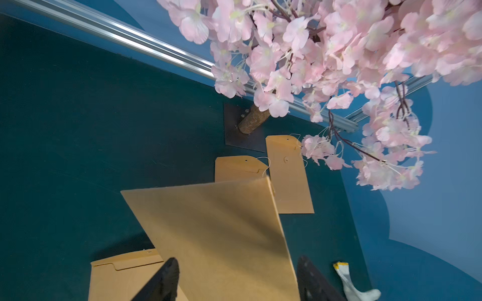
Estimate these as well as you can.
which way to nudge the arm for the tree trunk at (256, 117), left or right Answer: Right
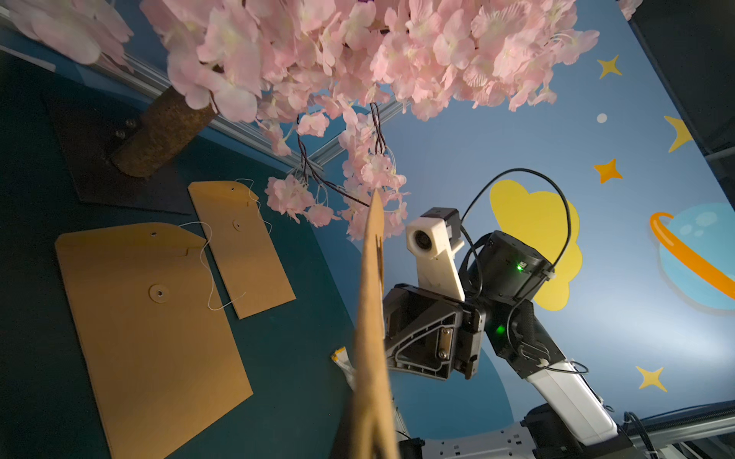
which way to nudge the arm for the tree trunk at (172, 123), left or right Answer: Left
